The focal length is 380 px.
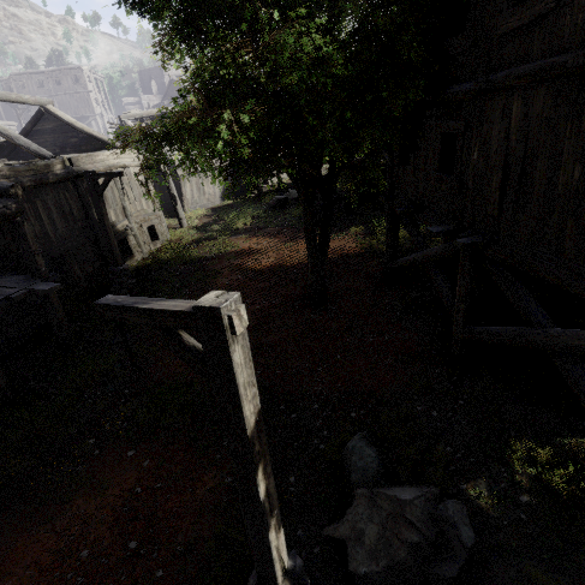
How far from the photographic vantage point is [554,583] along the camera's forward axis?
197 inches

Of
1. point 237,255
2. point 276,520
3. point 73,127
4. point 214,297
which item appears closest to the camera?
point 214,297

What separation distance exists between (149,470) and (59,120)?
1912 cm

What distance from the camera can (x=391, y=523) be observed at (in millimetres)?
5731

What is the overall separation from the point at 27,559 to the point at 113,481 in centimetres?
158

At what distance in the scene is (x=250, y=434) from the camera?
11.7ft

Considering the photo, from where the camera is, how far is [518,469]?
655 cm

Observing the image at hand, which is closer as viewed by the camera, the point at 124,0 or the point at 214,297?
the point at 214,297

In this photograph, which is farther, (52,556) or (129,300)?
(52,556)

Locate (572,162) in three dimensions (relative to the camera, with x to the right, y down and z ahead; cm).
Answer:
(390, -181, 525)

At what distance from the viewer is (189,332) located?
12394mm

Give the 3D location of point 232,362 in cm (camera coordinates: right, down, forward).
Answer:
(-50, 58, 323)

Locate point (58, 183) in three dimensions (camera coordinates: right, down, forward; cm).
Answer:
(-890, -417, 1470)

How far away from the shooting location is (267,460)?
3930 mm

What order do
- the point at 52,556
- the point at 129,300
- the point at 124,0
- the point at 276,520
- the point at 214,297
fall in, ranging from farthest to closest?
the point at 124,0 → the point at 52,556 → the point at 276,520 → the point at 129,300 → the point at 214,297

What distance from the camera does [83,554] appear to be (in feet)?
21.1

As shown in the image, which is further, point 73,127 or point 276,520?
point 73,127

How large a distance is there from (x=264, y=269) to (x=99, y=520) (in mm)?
10730

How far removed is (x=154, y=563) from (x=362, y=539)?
3.29m

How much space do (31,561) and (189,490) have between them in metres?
2.58

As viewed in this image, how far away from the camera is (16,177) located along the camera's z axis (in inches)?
515

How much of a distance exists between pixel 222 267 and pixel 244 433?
13.9 m

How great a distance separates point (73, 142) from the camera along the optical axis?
19656 mm
